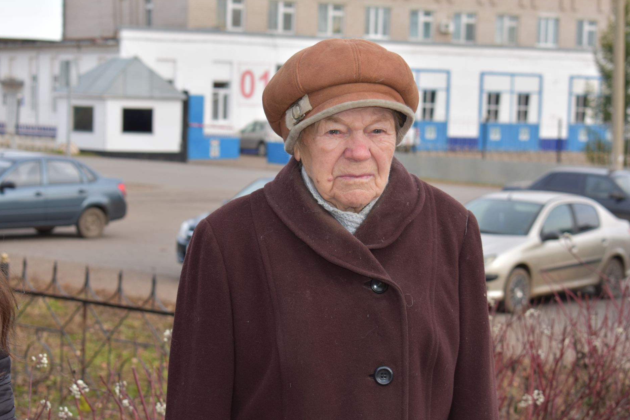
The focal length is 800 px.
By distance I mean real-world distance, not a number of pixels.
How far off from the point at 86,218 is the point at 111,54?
23.3m

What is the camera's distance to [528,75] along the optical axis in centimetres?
4222

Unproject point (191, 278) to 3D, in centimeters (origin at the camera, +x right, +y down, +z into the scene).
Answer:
(-34, 19, 221)

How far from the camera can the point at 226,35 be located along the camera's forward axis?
3626cm

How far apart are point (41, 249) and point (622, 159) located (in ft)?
42.4

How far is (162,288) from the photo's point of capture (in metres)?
9.78

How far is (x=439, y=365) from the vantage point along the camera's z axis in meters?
2.22

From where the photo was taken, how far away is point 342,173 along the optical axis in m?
2.21

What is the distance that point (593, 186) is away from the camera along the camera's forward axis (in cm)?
1487

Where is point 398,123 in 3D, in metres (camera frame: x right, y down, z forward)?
(0.24, -0.25, 2.31)

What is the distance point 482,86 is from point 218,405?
40894 millimetres

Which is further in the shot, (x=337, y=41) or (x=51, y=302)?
(x=51, y=302)

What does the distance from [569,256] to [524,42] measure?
3604 cm

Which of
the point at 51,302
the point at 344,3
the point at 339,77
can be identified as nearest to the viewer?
the point at 339,77

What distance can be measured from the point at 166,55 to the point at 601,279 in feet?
92.7

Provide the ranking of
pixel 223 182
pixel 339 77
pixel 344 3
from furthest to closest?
pixel 344 3, pixel 223 182, pixel 339 77

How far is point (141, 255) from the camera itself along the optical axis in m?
12.4

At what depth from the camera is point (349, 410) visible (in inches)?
82.7

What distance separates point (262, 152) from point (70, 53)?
1066 cm

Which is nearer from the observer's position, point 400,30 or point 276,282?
point 276,282

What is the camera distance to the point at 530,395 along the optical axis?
3.45 meters

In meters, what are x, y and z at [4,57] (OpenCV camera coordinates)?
(-16.45, -8.09, 42.16)
